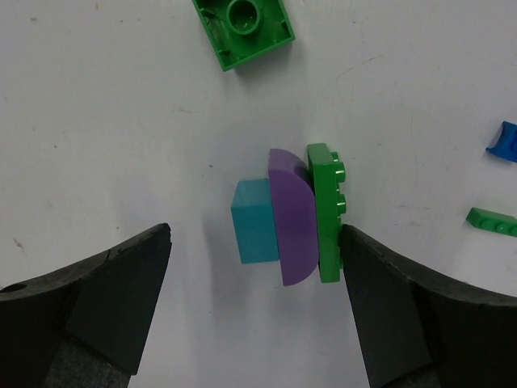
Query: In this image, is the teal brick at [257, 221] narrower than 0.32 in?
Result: nope
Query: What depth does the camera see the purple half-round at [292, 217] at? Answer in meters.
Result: 0.144
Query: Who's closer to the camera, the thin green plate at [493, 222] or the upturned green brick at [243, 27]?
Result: upturned green brick
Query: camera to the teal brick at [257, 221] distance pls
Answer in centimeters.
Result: 14.7
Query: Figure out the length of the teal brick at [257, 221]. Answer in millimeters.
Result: 43
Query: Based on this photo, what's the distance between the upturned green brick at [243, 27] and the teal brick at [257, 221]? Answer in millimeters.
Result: 83
